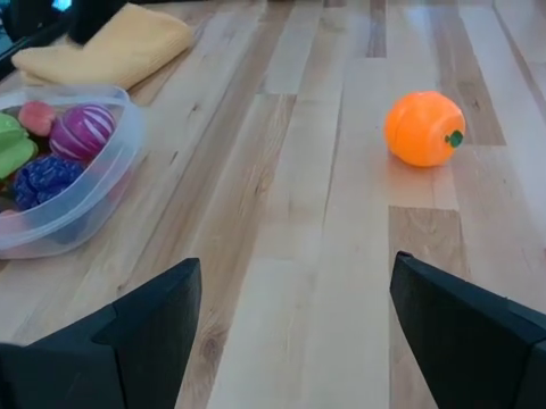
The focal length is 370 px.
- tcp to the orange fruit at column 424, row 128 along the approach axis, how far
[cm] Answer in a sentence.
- The forward distance from the fingertips along the gripper's pointing direction to the orange fruit at column 424, row 128 is 16.9 cm.
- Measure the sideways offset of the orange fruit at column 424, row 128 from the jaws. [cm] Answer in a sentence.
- The left/right gap between the gripper fingers and the orange fruit at column 424, row 128 measures 10.7 cm right.
